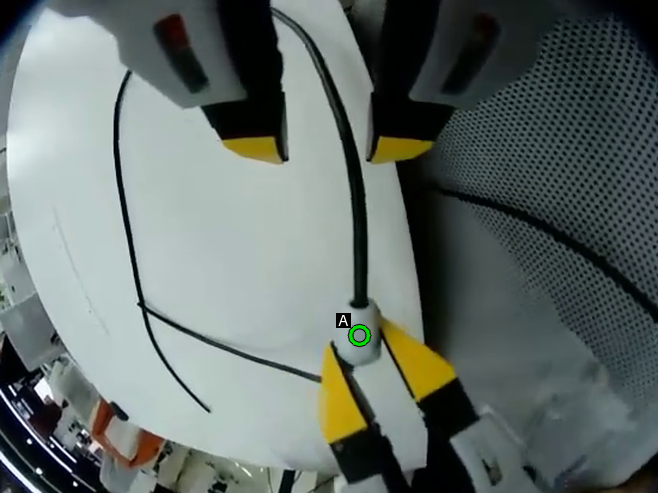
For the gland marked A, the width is 2.0 cm.
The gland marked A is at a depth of 10.8 cm.
